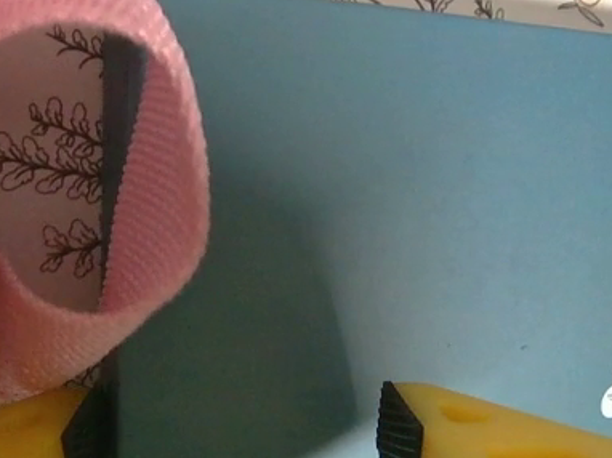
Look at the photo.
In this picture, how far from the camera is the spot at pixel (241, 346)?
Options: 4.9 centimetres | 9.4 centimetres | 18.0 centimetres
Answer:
9.4 centimetres
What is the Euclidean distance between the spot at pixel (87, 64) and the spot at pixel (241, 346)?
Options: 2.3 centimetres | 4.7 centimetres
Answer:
4.7 centimetres
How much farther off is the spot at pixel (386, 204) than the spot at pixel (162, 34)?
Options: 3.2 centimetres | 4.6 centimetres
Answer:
3.2 centimetres
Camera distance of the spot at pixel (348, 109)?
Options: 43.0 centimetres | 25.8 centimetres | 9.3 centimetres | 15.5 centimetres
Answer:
9.3 centimetres
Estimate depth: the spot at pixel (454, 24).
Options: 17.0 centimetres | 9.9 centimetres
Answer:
9.9 centimetres
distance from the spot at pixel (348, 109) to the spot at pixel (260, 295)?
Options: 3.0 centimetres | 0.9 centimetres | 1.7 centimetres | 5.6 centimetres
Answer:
3.0 centimetres
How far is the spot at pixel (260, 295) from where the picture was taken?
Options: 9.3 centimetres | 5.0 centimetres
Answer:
9.3 centimetres
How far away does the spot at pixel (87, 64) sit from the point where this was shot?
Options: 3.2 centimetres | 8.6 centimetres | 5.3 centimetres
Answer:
8.6 centimetres
